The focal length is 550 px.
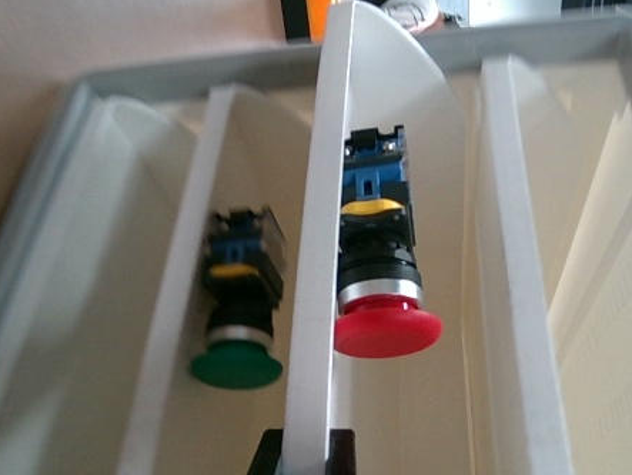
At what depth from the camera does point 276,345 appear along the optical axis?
24.2cm

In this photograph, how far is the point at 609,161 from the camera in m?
0.269

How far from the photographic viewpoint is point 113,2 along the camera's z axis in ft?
1.123

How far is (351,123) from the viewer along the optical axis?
0.842 feet

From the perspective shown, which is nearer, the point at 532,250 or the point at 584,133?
the point at 532,250

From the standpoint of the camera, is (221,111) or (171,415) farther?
(221,111)

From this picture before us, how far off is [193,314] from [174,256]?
26 millimetres

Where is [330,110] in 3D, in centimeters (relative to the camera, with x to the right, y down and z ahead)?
(0.5, -4.7, 20.5)

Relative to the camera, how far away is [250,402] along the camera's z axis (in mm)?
266

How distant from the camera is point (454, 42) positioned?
256 mm

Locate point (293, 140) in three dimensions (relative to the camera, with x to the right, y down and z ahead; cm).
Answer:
(-1.2, -5.1, 29.4)

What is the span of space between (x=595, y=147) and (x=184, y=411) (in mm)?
233

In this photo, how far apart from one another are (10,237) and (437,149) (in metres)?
0.200

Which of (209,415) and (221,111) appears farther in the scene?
(221,111)

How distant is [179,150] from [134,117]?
2.9 centimetres

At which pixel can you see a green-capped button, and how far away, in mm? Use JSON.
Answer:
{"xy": [237, 355], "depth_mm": 221}

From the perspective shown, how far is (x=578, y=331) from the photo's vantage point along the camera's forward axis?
0.970 ft

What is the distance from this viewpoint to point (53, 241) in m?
0.253
